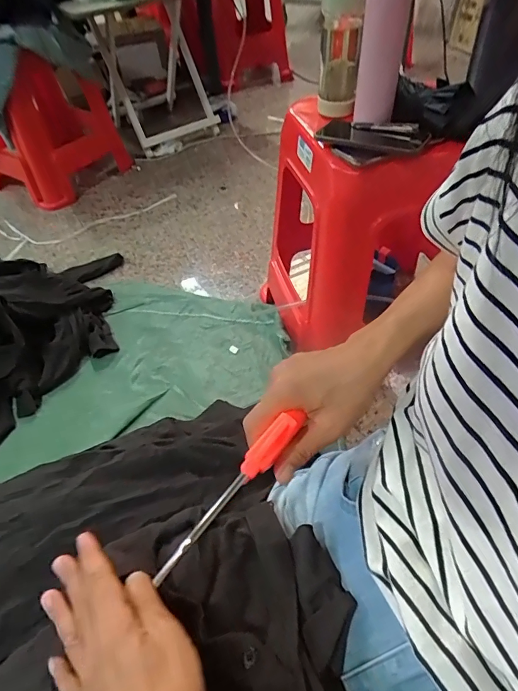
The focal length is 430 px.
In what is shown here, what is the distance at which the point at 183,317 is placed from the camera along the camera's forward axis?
1.093 meters

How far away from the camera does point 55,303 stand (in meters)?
1.015

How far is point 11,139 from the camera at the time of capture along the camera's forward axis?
1235mm

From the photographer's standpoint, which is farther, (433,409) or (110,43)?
(110,43)

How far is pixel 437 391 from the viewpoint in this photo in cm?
27.5

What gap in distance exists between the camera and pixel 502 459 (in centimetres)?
23.7

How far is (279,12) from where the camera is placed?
1.809m

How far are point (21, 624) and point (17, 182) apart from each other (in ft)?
4.419

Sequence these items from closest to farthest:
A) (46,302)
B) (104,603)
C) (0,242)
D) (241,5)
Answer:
(104,603) → (46,302) → (0,242) → (241,5)

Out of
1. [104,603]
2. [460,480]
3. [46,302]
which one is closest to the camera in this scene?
[460,480]

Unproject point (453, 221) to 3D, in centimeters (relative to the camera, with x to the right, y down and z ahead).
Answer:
(14.7, -9.4, 32.2)

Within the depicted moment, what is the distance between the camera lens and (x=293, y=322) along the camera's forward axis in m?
0.889

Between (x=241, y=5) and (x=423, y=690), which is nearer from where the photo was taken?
(x=423, y=690)

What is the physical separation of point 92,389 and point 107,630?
28.63 inches

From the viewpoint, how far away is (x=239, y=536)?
0.373m

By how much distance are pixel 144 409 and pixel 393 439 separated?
670 millimetres

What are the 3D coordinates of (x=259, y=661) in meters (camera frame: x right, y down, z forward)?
(0.001, 0.220, 0.308)

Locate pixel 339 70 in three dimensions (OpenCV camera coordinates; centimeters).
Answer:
(12.5, -42.3, 65.4)

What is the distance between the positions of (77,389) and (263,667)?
77.6 centimetres

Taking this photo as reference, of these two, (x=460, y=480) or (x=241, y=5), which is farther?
(x=241, y=5)

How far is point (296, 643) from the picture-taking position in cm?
31.4

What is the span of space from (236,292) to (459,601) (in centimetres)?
96.2

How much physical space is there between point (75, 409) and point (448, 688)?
33.02 inches
